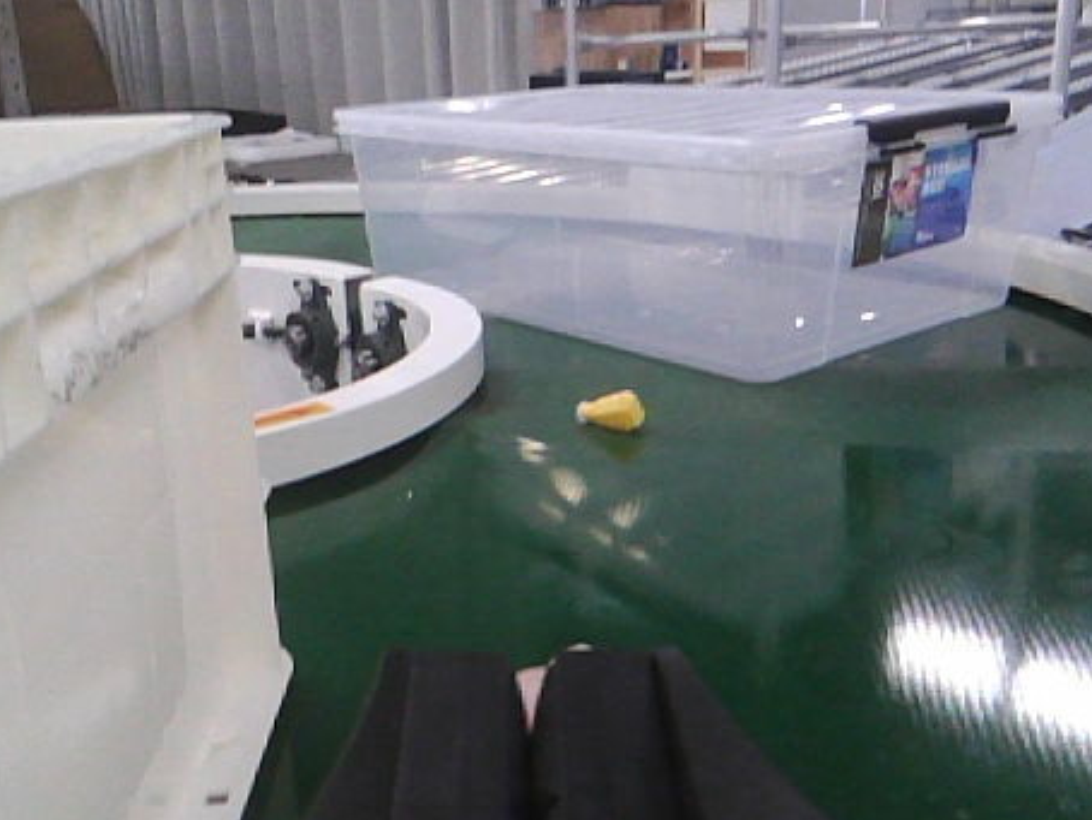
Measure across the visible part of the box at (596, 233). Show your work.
Actual span ≈ 57.6 cm
Opposite edges: (371, 233), (994, 233)
Span in the image = 994 - 371 = 623 px
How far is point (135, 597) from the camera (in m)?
0.360
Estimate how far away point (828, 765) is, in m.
0.418
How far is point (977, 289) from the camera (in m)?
0.980
